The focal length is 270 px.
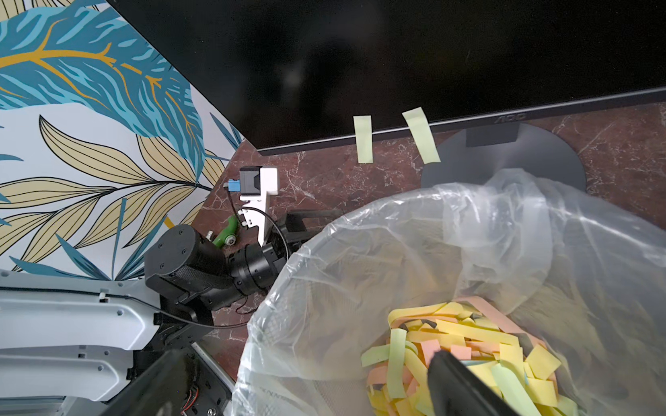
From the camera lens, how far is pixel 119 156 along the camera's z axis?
548 millimetres

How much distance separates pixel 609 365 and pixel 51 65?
2.551 ft

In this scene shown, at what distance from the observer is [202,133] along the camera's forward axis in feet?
2.28

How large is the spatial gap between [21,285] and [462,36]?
1.382ft

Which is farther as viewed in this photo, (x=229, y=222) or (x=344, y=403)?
(x=229, y=222)

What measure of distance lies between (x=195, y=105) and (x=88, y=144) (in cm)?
24.8

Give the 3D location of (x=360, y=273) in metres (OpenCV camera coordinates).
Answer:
(0.022, 0.050, 0.226)

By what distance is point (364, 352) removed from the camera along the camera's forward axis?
301mm

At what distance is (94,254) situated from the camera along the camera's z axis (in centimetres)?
55.4

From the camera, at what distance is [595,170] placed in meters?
0.40

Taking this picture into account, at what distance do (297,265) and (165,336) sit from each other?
0.23 metres

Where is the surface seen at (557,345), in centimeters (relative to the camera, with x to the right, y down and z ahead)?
(17.6, 10.2, 23.4)

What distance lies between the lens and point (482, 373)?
289mm

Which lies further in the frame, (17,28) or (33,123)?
(33,123)

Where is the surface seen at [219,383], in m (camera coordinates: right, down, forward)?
(-0.192, 0.276, 0.437)

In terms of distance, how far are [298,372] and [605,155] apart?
471 mm

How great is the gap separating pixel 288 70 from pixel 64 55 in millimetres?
494

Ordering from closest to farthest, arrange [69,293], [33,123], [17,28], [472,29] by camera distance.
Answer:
1. [472,29]
2. [69,293]
3. [17,28]
4. [33,123]

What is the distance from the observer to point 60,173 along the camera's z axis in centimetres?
47.4

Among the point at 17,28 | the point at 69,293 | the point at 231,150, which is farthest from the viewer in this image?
the point at 231,150

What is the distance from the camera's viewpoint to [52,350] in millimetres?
243

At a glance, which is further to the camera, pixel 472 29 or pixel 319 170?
pixel 319 170

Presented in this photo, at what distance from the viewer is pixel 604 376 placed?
0.19m
